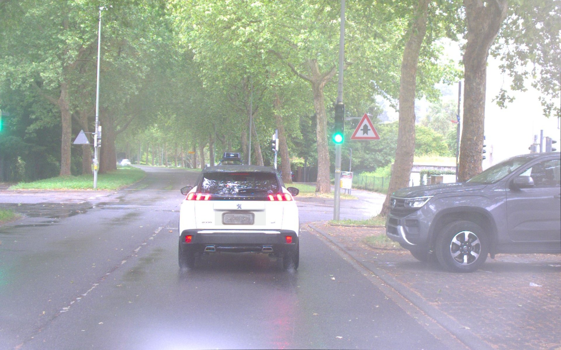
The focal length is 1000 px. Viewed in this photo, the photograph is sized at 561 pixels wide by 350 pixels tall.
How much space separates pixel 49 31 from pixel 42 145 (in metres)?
24.1

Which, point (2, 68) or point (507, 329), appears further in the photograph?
point (2, 68)

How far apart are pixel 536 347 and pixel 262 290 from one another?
174 inches

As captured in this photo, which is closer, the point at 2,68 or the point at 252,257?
the point at 252,257

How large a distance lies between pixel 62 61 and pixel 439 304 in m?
45.5

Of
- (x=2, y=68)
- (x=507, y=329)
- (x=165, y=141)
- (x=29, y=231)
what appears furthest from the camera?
(x=2, y=68)

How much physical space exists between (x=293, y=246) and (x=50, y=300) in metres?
3.97

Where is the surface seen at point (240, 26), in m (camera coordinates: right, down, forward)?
(-1.97, -7.45, 51.84)

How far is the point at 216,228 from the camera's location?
45.6 ft

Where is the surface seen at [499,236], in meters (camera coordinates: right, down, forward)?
(3.25, 0.95, 14.75)

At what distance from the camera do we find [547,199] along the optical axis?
14.7 metres

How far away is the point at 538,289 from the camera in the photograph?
12.8 meters

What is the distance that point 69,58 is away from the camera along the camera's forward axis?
196 feet

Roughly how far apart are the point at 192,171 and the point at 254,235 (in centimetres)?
124

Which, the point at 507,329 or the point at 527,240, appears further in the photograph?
the point at 527,240

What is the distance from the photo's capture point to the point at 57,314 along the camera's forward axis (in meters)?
10.1

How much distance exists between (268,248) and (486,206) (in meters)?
3.32

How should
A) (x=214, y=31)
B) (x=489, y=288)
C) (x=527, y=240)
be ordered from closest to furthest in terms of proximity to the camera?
(x=489, y=288)
(x=527, y=240)
(x=214, y=31)

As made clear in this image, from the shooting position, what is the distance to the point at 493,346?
872cm

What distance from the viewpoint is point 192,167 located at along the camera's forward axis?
1389 centimetres

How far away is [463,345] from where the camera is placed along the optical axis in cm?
868

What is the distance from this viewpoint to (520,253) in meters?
14.7

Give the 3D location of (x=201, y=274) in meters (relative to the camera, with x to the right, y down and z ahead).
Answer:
(-1.07, 1.43, 13.95)
